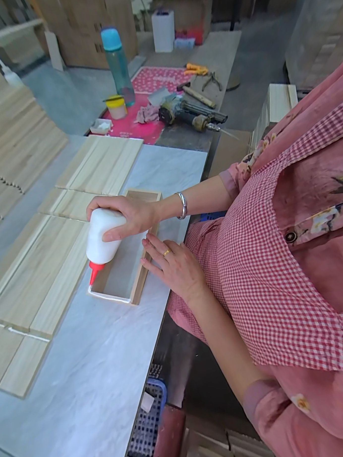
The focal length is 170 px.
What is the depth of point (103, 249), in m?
0.296
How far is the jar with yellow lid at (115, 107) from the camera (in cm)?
74.8
